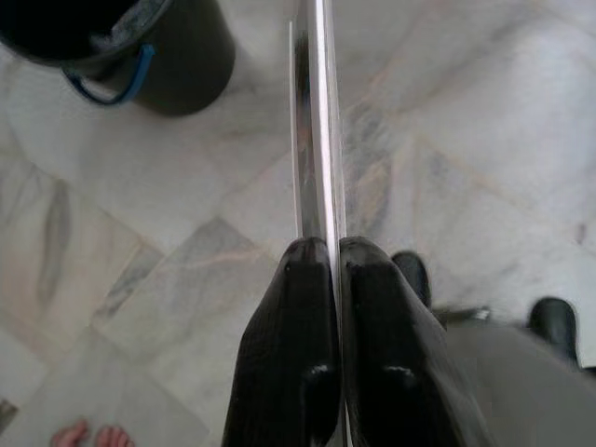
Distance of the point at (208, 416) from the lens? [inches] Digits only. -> 28.3
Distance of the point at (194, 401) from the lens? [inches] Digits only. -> 28.5
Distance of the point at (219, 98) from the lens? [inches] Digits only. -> 30.0
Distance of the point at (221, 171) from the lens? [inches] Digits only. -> 29.4
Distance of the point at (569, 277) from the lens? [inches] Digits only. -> 24.9
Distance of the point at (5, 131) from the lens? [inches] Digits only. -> 33.7
